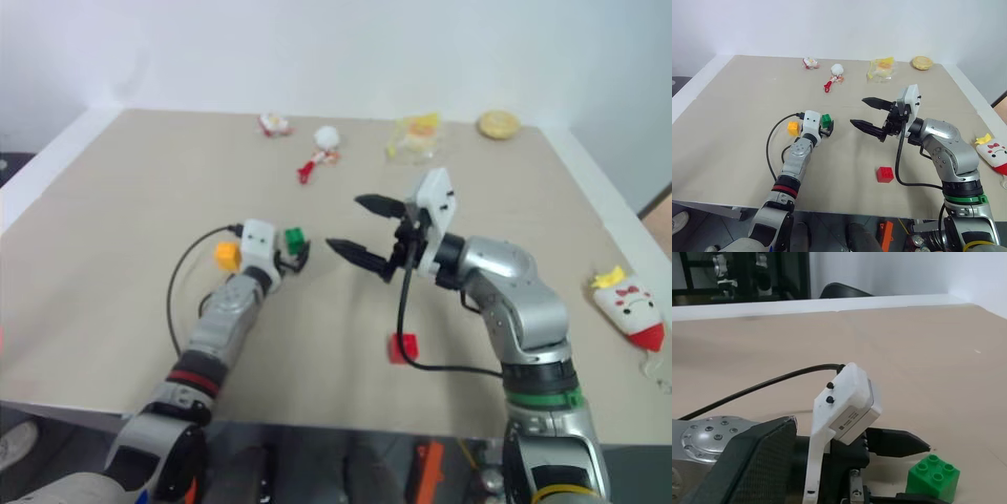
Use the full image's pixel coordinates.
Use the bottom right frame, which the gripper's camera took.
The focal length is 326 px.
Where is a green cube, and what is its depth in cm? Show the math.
Position in the image: (932, 478)
Opposite edges: (908, 471), (957, 482)
Size in pixels = sqrt((957 - 908)**2 + (482 - 471)**2) = 50 px
Real size ~ 4.0 cm
Depth = focal length * real size / size in pixels = 326 * 4.0 / 50 = 26.1 cm
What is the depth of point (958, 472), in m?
0.26
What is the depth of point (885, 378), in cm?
46.3
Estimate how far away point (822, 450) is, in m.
0.21
